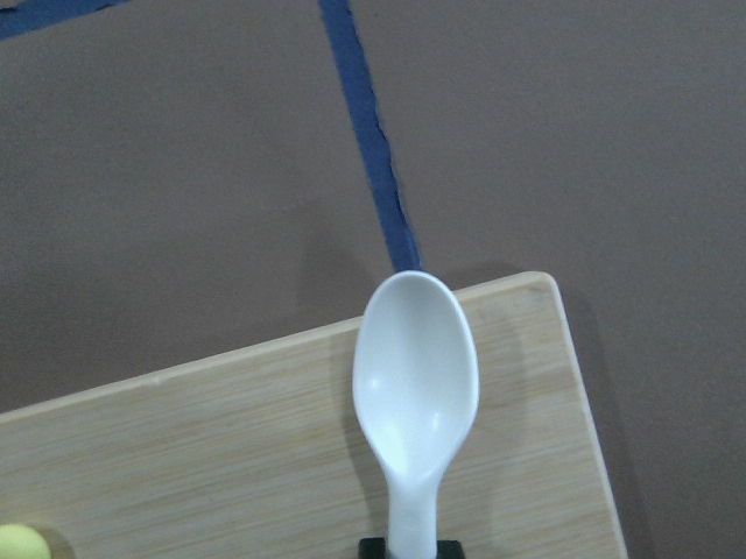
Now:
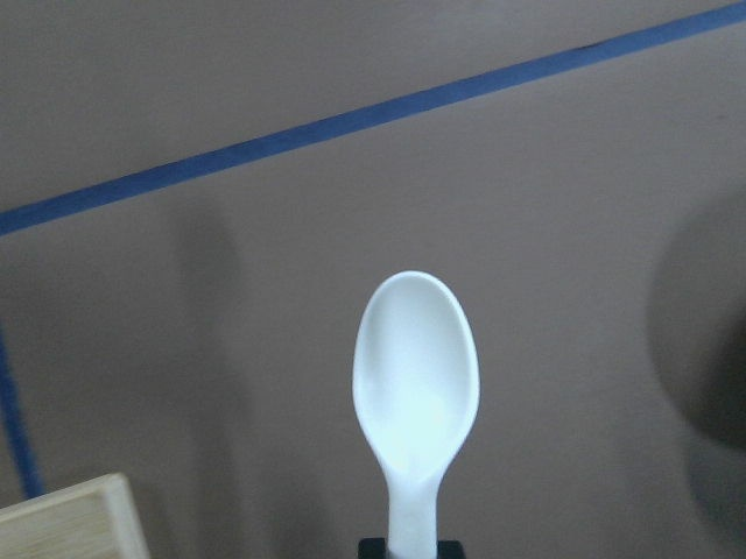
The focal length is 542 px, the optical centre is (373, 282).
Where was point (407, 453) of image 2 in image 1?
moved
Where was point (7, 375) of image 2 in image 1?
[381, 127]
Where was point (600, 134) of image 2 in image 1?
out of view
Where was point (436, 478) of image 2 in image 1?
moved
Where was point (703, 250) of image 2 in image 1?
out of view
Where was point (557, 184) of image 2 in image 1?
out of view
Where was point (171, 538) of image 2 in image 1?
[608, 372]
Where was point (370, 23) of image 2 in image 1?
out of view
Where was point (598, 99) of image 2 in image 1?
out of view
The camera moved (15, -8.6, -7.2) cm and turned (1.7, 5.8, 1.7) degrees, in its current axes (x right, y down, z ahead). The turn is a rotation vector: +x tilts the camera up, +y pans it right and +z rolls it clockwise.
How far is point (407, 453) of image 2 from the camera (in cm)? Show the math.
Same point in image 1: it moved, so can't triangulate
Estimated depth ≈ 14.4 cm
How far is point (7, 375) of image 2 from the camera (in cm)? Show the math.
Same point in image 1: (381, 127)
Lens distortion: small
With the camera's turn undone = (381, 127) rotated by (-1.7, -5.8, -1.7) degrees = (322, 144)
Parallax in x = 322 − 7 = 315 px
Pixels from centre = 322 − 373 = -51 px
Depth = (focal length × move right − pixels from centre × move ahead) ÷ parallax = (542 × 15 − (-51) × (-7.2)) ÷ 315 = (8130 − 367.2) ÷ 315 = 7762.8 ÷ 315 = 24.6 cm
